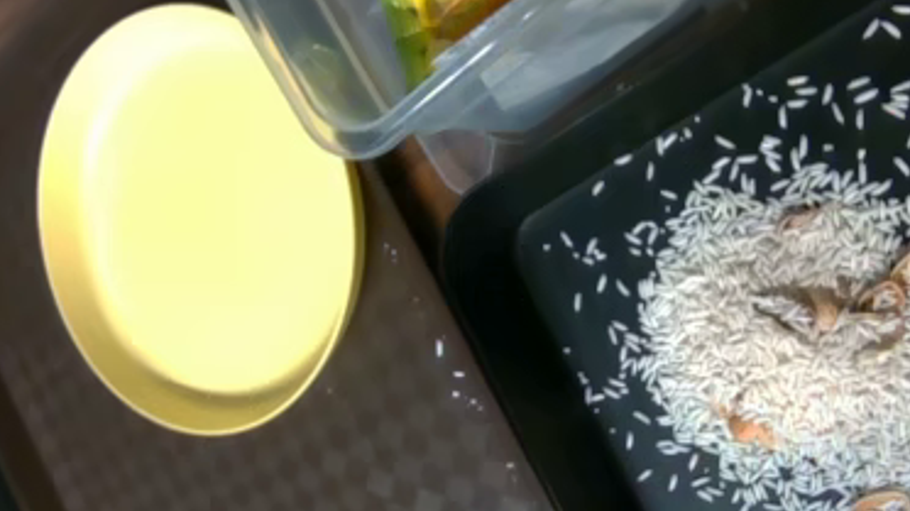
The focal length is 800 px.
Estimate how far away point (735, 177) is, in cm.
26.4
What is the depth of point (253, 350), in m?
0.362
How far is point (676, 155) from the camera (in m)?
0.271
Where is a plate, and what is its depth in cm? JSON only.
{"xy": [199, 206], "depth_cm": 36.2}
